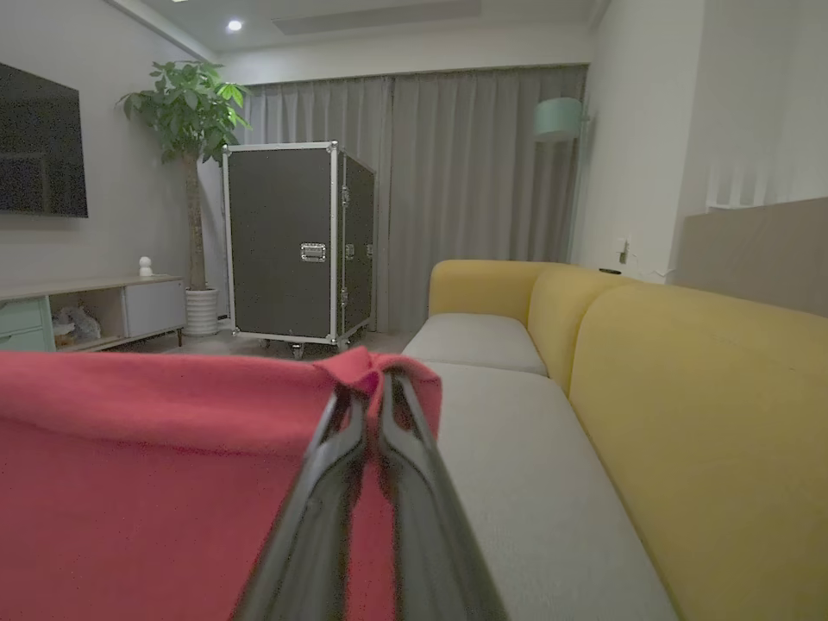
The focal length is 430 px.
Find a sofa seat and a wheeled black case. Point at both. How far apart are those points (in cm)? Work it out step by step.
Sofa seat: pixel (568, 561), depth: about 56.5 cm
Wheeled black case: pixel (300, 186), depth: about 250.4 cm
Offset in the image plane: about 139.6 cm
Depth offset = 250.4 - 56.5 = 193.9 cm
Straight-line distance = sqrt(offset in the image plane^2 + depth offset^2) = sqrt(139.6^2 + 193.9^2) = 238.9 cm
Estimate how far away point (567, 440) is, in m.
0.925
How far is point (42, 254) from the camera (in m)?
2.342
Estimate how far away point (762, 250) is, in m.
0.966
